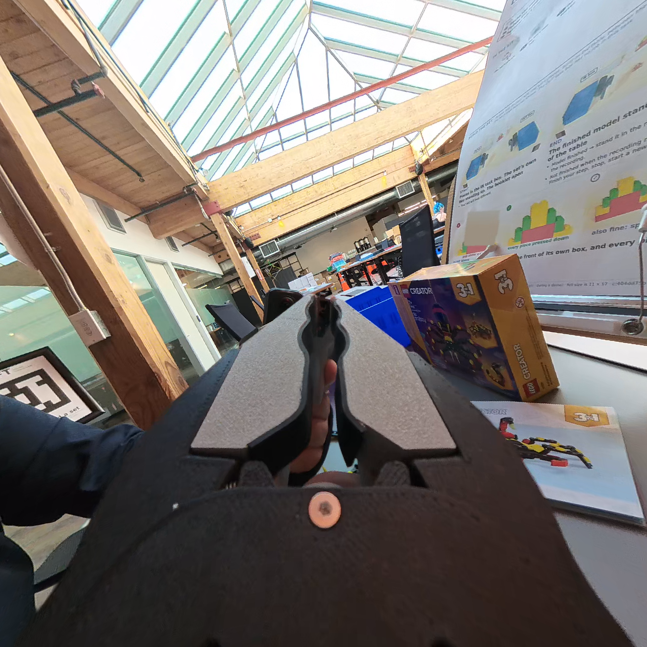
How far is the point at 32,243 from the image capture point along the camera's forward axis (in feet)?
3.039

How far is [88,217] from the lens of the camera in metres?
1.071

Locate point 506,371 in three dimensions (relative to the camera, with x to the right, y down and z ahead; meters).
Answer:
(0.178, 0.046, 0.263)

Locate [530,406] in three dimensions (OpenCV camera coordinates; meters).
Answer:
(0.193, 0.078, 0.253)

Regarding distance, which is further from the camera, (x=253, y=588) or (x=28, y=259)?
(x=28, y=259)

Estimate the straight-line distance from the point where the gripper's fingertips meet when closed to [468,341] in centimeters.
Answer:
21.7

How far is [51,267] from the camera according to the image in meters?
0.942

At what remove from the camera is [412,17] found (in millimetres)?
4963

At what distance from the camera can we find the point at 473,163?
384 millimetres

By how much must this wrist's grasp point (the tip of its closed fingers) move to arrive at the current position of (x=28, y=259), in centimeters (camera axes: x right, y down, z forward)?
(-101.5, -20.7, 78.2)

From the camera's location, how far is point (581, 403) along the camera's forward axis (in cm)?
24.0

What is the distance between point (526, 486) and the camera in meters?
0.057

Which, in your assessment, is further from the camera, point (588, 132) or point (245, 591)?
point (588, 132)

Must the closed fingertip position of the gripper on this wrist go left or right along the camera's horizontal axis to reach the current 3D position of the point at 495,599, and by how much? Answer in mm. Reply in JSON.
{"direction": "right", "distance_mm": 26}

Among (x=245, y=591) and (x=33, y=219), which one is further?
(x=33, y=219)

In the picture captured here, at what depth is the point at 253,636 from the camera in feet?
0.121

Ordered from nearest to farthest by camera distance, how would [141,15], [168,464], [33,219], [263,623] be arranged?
[263,623], [168,464], [33,219], [141,15]

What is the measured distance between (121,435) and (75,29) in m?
3.243

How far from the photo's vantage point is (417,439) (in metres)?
0.067

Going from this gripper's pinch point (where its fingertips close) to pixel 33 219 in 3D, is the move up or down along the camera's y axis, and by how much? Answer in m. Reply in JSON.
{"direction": "up", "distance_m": 0.331}

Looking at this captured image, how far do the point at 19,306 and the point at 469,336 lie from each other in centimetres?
402.4

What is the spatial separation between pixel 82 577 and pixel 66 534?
9.166ft

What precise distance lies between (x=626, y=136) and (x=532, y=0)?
298mm

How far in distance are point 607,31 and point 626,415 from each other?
1.091ft

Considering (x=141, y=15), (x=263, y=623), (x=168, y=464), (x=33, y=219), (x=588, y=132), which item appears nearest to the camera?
(x=263, y=623)

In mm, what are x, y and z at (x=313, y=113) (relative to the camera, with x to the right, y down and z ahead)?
(-181, -3826, 4950)
